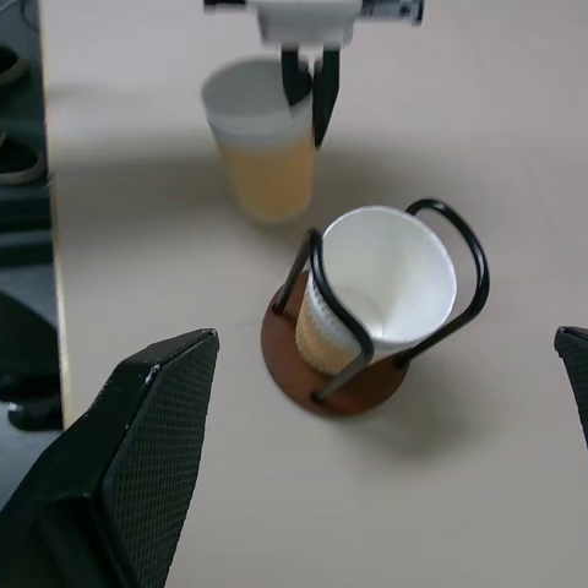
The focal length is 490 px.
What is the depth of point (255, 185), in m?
0.319
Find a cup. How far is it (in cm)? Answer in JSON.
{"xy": [262, 135], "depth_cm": 27.8}
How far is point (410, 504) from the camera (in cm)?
30.6
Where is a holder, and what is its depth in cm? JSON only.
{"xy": [331, 401], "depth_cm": 31.1}
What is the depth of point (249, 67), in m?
0.294
